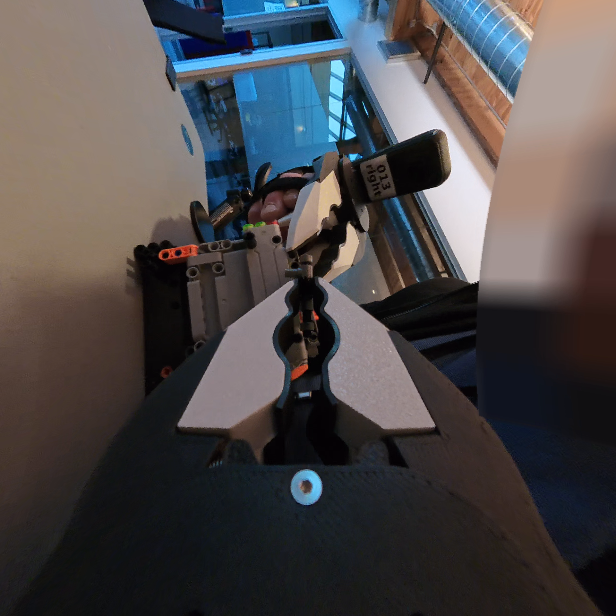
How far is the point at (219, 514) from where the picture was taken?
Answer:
~4.6 cm
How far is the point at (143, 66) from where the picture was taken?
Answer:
~24.6 cm
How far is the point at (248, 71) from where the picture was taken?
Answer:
~322.5 cm
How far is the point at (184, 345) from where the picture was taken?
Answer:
~15.7 cm
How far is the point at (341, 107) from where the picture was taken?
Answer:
~373.0 cm
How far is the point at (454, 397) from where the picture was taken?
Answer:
~7.1 cm
